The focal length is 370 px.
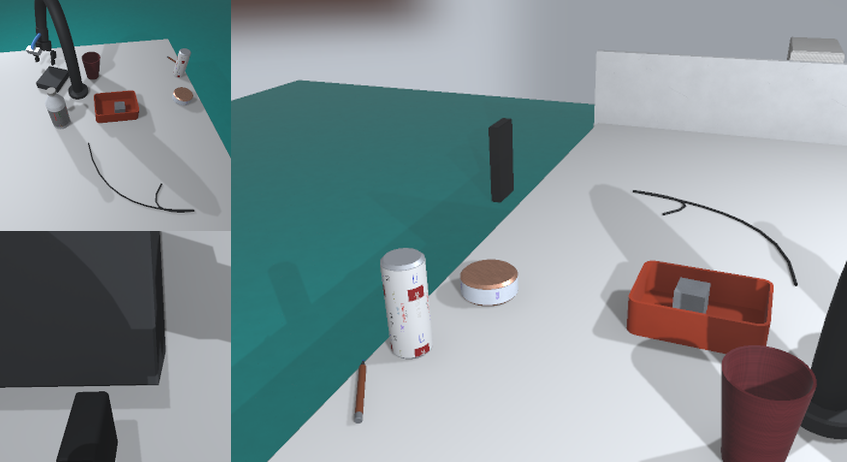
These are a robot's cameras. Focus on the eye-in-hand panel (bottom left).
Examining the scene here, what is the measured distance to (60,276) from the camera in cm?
10.8

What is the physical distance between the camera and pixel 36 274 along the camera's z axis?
11.0 cm

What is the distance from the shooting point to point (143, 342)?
0.110 metres

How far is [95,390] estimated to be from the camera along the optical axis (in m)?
0.155

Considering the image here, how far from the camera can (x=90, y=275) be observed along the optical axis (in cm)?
10.6
